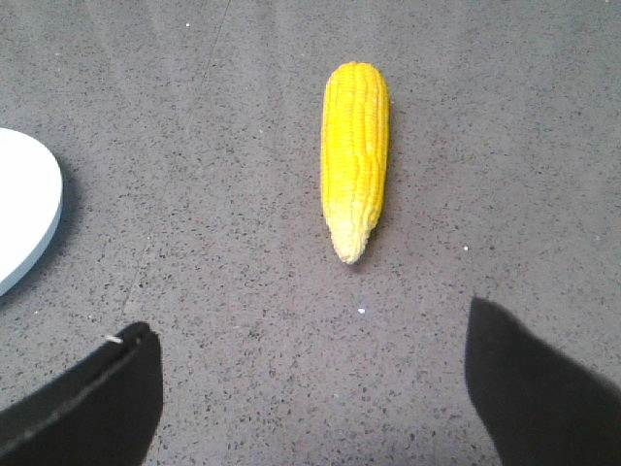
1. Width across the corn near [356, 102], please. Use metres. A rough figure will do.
roughly 0.04 metres
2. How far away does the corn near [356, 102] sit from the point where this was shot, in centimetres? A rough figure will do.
Approximately 35 centimetres.
